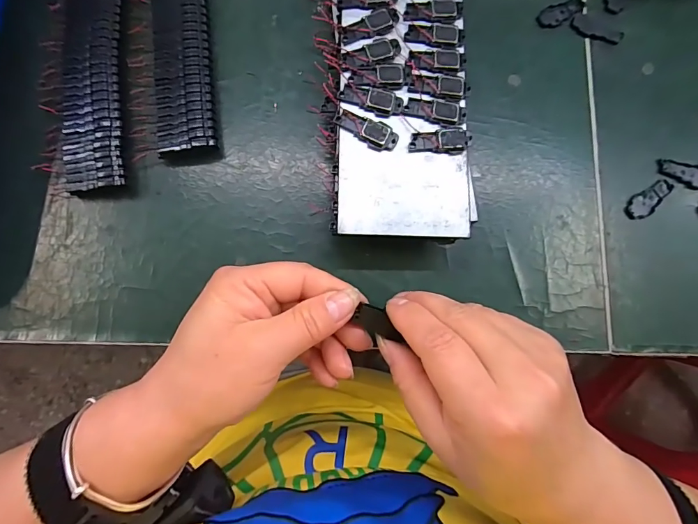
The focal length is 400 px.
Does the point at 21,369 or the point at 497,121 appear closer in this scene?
the point at 497,121

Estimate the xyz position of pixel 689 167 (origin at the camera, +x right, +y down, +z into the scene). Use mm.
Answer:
(250, -70, 292)

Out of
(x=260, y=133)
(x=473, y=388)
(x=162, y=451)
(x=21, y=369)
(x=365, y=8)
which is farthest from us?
(x=21, y=369)

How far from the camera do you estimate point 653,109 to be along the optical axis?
0.964ft

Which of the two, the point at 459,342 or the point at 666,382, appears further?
the point at 666,382

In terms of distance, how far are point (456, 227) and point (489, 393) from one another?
10.3 centimetres

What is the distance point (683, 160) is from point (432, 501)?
0.971ft

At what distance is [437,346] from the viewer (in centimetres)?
18.0

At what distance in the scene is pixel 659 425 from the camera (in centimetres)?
103.1

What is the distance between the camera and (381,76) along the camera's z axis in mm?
239

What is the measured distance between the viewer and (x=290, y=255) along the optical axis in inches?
10.49

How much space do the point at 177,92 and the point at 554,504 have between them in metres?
0.309

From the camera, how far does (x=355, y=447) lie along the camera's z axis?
298 millimetres

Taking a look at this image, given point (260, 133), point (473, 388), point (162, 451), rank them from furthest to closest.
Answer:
point (260, 133), point (162, 451), point (473, 388)

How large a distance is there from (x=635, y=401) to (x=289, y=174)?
1163mm

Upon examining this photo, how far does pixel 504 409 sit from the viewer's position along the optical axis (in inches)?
6.37

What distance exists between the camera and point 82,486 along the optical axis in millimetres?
188

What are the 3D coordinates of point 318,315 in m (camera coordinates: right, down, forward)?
(-0.015, 0.026, 0.199)

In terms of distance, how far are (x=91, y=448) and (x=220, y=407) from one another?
0.069m

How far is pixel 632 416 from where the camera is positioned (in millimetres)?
1057

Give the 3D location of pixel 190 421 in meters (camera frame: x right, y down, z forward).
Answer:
(-0.072, 0.072, 0.184)

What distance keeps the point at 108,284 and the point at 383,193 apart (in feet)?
0.590

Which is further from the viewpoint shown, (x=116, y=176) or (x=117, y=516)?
(x=116, y=176)
